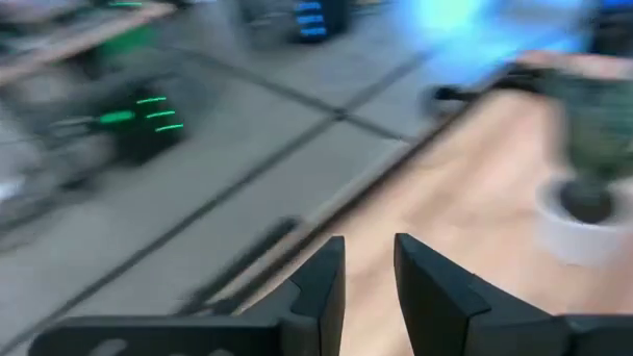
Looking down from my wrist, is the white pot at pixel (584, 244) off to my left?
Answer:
No
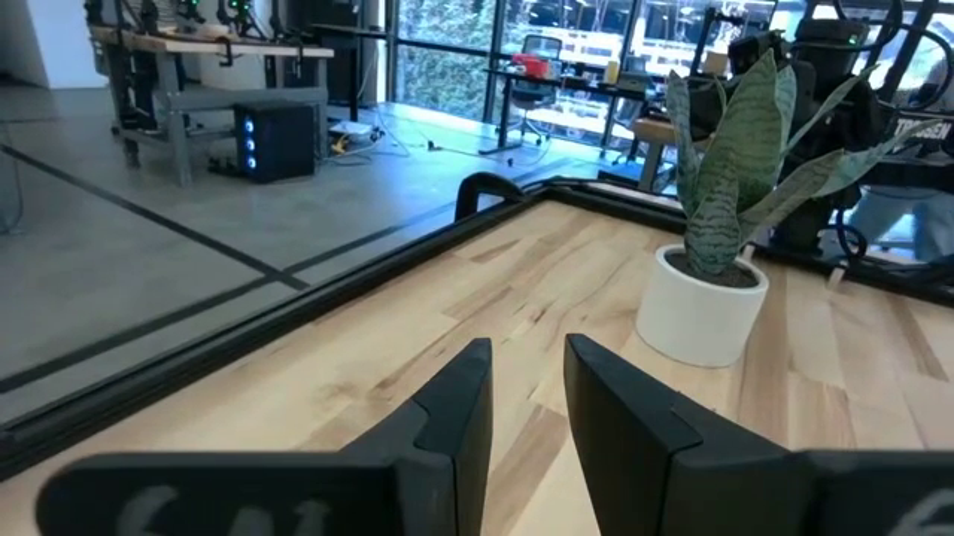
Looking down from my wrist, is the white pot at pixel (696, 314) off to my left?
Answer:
No
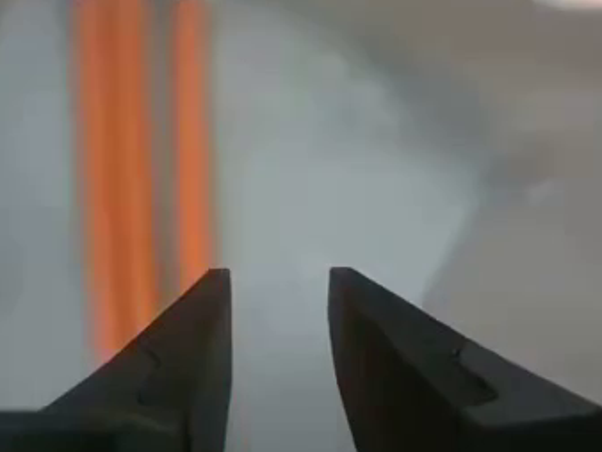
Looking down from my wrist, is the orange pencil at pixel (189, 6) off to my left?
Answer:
Yes
